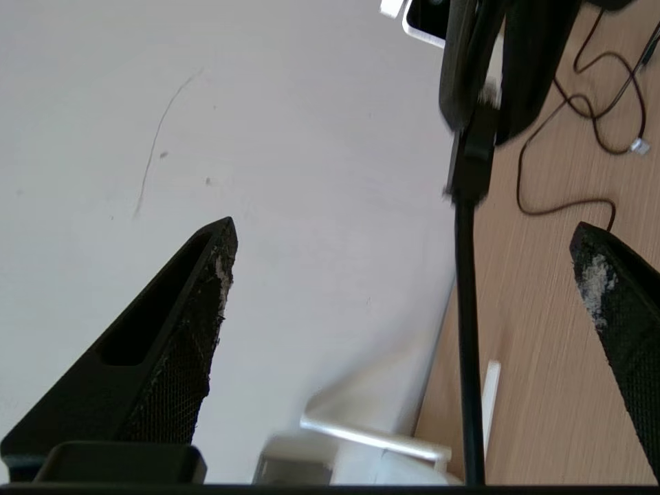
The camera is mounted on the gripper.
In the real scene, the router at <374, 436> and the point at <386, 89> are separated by 40.1 cm, point to point.
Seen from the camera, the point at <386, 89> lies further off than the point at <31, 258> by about 13.8 cm.
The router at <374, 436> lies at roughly 46.5 cm from the camera.
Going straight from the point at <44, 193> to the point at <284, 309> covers 24.1 cm.
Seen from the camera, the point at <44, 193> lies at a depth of 41.0 cm.
